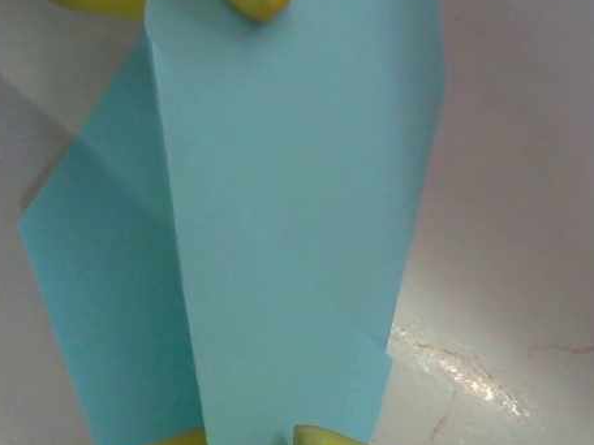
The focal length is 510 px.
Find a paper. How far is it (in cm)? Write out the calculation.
Pixel: (318, 141)
Edges: (28, 214), (398, 285)
Size in pixels = √((398 − 28)² + (285 − 214)²) = 377 px
Real size ≈ 9.9 cm
Depth = focal length × real size / size in pixels = 510 × 9.9 / 377 = 13.4 cm
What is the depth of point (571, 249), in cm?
15.6
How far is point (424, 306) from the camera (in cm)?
13.9
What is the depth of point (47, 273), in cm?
12.4
